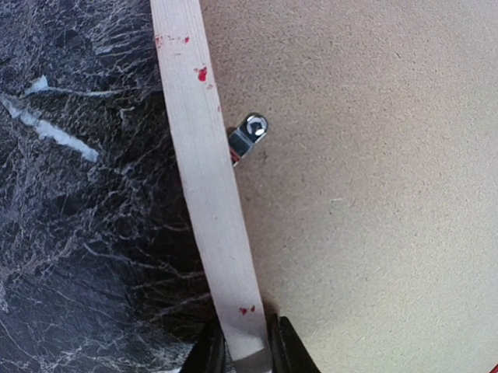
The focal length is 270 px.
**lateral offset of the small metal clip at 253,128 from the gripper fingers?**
0.1 centimetres right.

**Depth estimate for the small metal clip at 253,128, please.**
Depth: 8.8 centimetres.

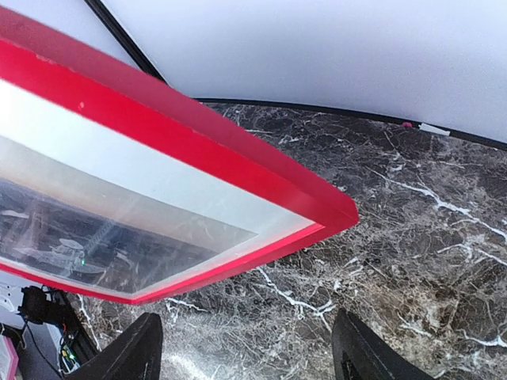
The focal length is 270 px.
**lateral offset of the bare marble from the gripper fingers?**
24.5 centimetres right.

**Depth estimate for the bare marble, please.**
Depth: 31.9 centimetres.

